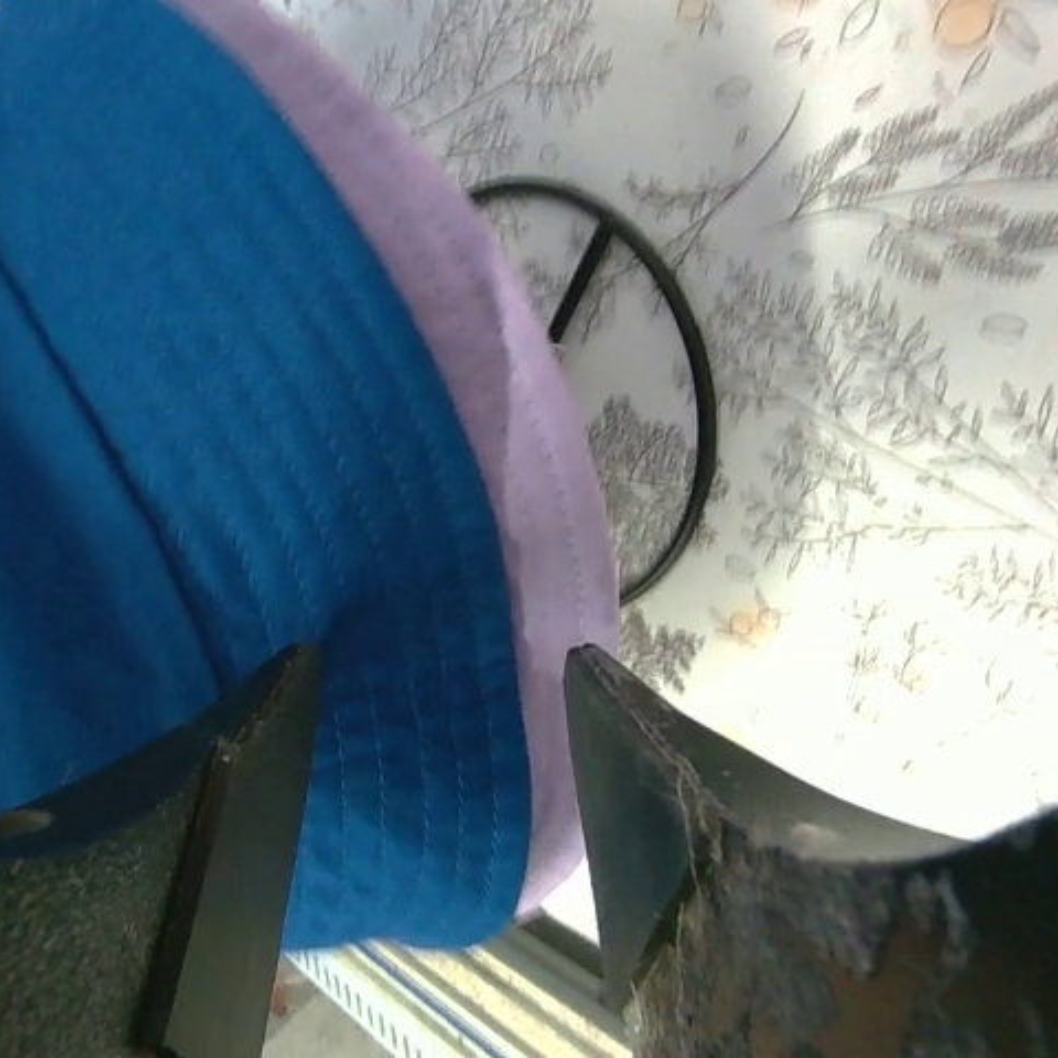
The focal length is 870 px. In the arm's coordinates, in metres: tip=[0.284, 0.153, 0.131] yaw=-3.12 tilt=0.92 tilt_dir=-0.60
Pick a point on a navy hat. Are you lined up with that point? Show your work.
Navy hat: at (113, 417)
Spot straight below the gripper: (442, 646)
Offset right in the image ≈ -0.035 m
Offset up in the image ≈ 0.041 m
Image right, in the arm's axes = (cos(yaw), sin(yaw)) = (cos(-3.12), sin(-3.12)) = (-1.000, -0.022)
Image up, in the arm's axes = (-sin(yaw), cos(yaw)) = (0.022, -1.000)
Move = offset right * image right + offset up * image up = -0.035 * (-1.000, -0.022) + 0.041 * (0.022, -1.000) = (0.036, -0.040) m
New position = tip + move = (0.284, 0.153) + (0.036, -0.040) = (0.320, 0.113) m
Distance to move = sqrt(0.036^2 + (-0.040)^2) = 0.054 m
Lined up (within 0.02 m)? 0.054 >= 0.02, so no
